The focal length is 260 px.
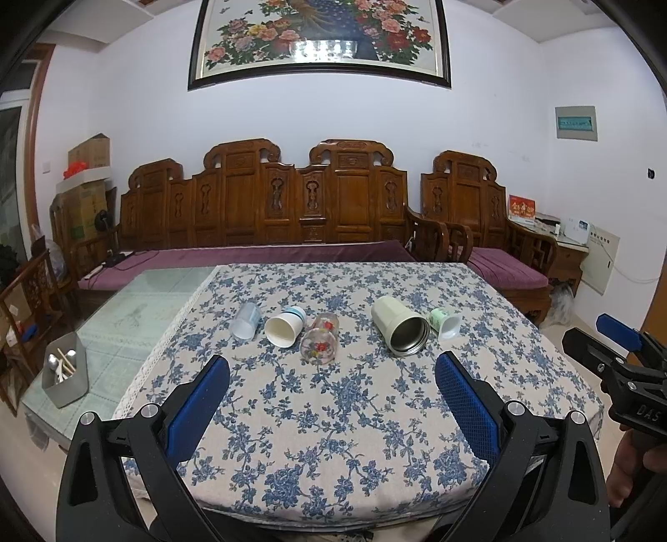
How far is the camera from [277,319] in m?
0.500

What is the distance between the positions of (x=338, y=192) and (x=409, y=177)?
49.1cm

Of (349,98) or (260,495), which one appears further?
(349,98)

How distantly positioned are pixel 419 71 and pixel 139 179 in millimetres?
2137

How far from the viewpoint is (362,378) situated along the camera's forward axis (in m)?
0.439

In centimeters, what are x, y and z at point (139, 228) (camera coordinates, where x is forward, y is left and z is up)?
(146.3, 142.2, 40.4)

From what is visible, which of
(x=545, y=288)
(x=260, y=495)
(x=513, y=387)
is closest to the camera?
(x=260, y=495)

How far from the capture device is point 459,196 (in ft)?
4.969

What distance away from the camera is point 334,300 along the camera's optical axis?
695mm

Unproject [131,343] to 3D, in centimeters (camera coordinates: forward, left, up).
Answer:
(48.1, 50.2, -14.9)

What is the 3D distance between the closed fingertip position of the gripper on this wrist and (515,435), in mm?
96

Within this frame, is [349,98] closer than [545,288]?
No

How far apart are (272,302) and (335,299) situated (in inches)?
6.76

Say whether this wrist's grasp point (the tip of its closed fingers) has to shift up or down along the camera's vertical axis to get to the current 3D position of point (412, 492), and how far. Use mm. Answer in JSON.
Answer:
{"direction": "down", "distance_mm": 236}

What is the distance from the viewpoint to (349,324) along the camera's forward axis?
59.6 centimetres

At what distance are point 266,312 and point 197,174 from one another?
1.340 m

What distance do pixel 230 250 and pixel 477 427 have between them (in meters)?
1.530

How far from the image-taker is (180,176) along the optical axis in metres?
1.424

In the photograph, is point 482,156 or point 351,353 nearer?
point 351,353

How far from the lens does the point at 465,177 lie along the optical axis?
148.2cm

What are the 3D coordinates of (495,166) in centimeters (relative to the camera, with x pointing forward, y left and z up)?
(146.3, -119.0, 86.2)

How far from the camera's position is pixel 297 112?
4.396ft

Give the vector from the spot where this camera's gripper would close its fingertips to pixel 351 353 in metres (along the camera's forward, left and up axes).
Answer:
(0.370, -0.037, -0.106)

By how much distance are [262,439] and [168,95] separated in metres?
2.103

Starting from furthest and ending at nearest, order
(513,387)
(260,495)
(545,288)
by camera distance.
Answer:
(545,288) > (513,387) > (260,495)

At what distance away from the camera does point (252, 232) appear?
1520mm

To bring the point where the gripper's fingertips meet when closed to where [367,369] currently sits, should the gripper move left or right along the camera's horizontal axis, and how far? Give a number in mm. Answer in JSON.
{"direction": "right", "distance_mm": 64}
